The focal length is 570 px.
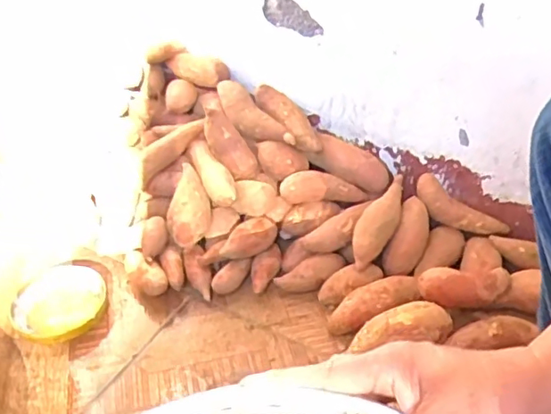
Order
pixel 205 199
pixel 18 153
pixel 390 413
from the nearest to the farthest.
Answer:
pixel 390 413 < pixel 205 199 < pixel 18 153

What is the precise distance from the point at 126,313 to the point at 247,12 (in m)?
0.500

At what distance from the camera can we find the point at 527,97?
0.762 m

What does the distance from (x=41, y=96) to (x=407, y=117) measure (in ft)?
2.053

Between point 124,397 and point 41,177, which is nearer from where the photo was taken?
point 124,397

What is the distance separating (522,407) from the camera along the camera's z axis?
27.5cm

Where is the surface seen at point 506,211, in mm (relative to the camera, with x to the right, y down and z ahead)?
(344, 7, 844)

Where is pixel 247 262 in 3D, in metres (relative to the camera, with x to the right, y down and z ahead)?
(-0.041, 0.082, 0.832)

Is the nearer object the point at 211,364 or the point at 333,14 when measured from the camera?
the point at 211,364

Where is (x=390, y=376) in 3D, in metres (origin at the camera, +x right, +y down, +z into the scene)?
(0.061, 0.091, 0.305)

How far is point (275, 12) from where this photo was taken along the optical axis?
2.930 ft

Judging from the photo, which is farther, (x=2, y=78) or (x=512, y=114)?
(x=2, y=78)

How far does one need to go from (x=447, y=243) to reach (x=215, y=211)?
1.164 feet

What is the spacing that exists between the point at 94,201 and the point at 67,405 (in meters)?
0.399

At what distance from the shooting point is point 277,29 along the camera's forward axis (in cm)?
91.2

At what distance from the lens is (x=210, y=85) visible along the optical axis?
0.973 m

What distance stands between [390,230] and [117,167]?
1.639 feet

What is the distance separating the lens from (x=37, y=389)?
2.353ft

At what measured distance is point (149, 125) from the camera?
38.20 inches

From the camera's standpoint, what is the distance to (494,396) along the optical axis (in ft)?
0.911

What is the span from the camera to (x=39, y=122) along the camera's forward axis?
3.390ft

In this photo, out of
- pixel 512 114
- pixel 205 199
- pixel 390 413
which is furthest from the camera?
pixel 205 199

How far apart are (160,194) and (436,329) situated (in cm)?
46.9
